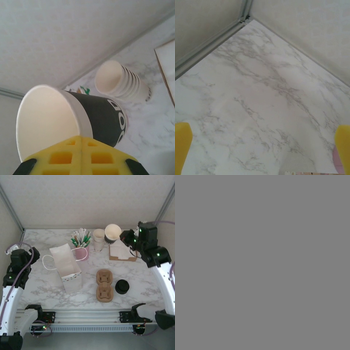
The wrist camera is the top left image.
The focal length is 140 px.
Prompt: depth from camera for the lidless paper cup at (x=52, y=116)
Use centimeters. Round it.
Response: 16 centimeters

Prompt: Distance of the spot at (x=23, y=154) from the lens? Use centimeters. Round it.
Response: 14 centimeters

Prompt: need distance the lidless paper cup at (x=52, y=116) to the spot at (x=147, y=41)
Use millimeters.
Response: 503 millimeters

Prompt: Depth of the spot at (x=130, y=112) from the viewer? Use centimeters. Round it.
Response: 50 centimeters

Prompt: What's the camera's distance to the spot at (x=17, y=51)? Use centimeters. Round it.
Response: 58 centimeters

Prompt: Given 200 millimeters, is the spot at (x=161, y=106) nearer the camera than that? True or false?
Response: False

